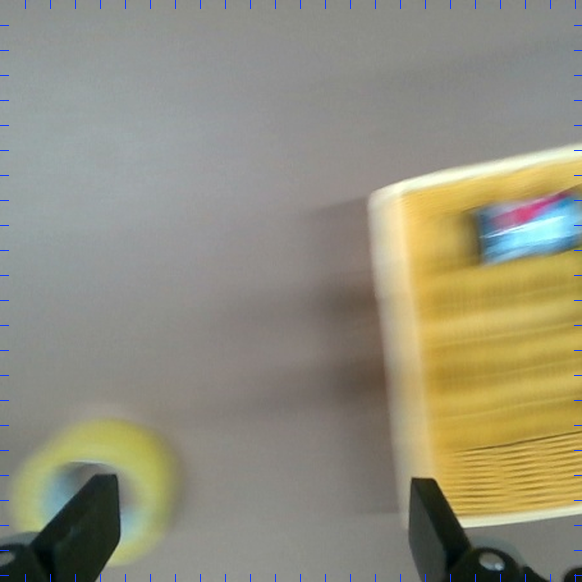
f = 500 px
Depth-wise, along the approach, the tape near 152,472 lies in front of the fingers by 24.3 cm.
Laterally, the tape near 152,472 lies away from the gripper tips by 11.3 cm to the left.
